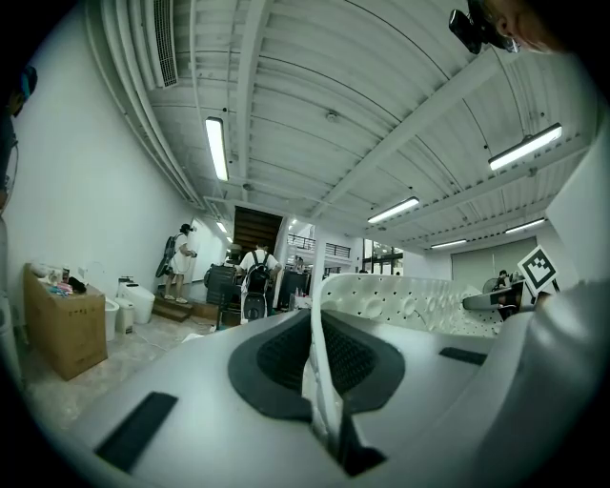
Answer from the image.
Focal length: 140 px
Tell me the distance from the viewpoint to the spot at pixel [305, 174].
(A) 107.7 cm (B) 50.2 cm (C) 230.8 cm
C
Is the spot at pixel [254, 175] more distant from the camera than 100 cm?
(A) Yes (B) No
A
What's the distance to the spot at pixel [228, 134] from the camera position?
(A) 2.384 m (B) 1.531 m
B
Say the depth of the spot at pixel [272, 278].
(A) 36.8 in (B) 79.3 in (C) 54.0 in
B
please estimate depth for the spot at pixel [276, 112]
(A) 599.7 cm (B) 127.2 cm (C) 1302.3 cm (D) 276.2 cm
B
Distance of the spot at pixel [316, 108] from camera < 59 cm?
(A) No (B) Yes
A
